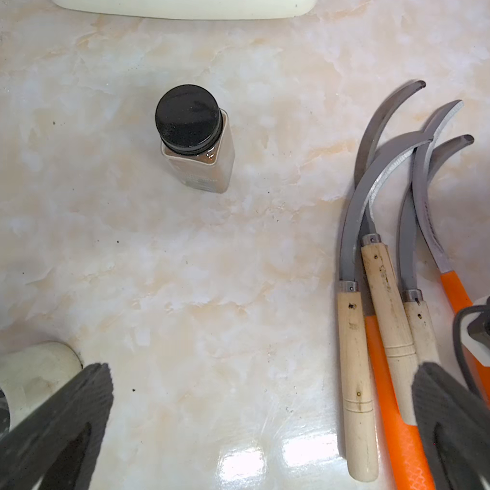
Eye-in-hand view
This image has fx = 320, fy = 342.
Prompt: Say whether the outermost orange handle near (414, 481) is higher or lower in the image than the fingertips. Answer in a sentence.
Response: In the image, the outermost orange handle near (414, 481) appears lower than the fingertips.

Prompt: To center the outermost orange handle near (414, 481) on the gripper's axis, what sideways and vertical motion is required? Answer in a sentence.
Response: Move the gripper 11.5cm to the right and 19.3cm down.

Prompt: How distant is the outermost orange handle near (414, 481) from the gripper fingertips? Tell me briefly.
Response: roughly 23.3cm

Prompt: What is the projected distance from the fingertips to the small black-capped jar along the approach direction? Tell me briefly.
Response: About 14.3cm along the axis.

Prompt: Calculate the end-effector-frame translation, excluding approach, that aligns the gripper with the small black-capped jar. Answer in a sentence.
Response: Correction is 4.2cm to the left and 3.7cm up.

